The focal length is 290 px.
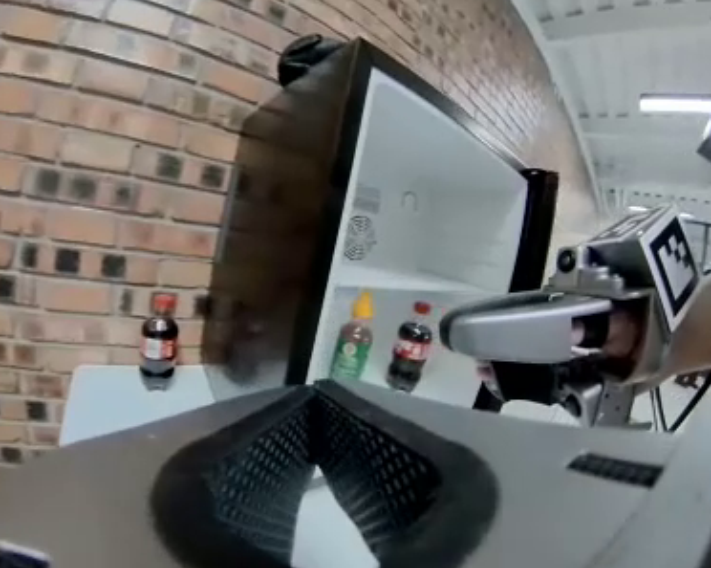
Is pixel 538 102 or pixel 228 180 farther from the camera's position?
pixel 538 102

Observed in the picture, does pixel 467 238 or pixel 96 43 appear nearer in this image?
pixel 96 43

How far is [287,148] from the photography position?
27.8cm

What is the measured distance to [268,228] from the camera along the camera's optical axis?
0.299m

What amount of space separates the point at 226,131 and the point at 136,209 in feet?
0.684

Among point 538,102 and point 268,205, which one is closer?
point 268,205

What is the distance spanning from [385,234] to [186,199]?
0.371 m

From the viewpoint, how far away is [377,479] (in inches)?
3.10

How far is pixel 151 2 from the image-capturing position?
10.18 inches

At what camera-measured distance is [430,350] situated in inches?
22.83

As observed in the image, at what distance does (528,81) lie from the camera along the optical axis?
51.51 inches

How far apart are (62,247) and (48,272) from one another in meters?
0.048

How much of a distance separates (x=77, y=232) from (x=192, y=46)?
368 millimetres

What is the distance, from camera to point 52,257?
0.982 ft

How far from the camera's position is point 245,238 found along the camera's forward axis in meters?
0.357

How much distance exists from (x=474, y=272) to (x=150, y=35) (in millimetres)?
702

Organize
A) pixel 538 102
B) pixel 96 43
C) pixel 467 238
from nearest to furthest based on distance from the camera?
pixel 96 43 → pixel 467 238 → pixel 538 102

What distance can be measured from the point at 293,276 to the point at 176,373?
0.384 metres

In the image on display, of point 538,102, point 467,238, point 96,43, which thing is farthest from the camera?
point 538,102

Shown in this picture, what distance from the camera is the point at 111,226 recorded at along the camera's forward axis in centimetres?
35.1

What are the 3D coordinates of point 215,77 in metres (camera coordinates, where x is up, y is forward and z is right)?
(0.354, 0.378, -0.235)

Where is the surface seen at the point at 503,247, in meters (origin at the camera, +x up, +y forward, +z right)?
(0.057, 0.485, 0.259)

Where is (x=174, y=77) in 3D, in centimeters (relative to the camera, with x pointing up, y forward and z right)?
(33.4, 33.5, -28.9)
